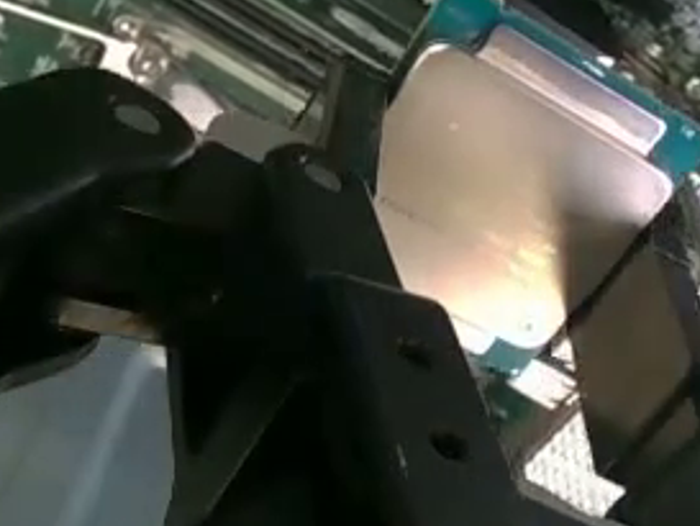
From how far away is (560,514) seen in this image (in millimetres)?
87

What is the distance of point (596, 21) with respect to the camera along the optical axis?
1.103ft

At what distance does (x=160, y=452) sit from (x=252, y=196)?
0.297m

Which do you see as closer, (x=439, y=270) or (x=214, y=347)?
(x=214, y=347)

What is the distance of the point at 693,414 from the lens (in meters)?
0.124

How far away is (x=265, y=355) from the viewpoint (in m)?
0.101

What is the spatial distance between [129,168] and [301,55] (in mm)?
255

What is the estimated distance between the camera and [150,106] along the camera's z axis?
0.114m

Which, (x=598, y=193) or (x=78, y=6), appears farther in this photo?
(x=78, y=6)

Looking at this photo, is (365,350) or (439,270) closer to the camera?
(365,350)

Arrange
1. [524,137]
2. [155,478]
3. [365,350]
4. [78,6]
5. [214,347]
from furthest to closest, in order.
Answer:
[155,478] → [78,6] → [524,137] → [214,347] → [365,350]

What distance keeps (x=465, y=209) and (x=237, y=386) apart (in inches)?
2.06

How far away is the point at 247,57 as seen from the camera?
0.355 m

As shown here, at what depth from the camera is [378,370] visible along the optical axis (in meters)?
0.083

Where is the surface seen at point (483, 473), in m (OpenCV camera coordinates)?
(0.010, 0.016, 0.077)

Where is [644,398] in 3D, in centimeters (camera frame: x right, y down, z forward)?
(4.1, 1.9, 13.6)

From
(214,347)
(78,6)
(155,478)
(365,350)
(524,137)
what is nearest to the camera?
(365,350)

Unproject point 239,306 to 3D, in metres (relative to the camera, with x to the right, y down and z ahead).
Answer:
(-0.011, 0.004, 0.109)

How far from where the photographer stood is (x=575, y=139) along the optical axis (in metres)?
0.137

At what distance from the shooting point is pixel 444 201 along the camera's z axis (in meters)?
0.144

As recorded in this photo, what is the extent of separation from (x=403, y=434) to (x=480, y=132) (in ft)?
0.226

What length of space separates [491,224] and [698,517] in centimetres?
5.6
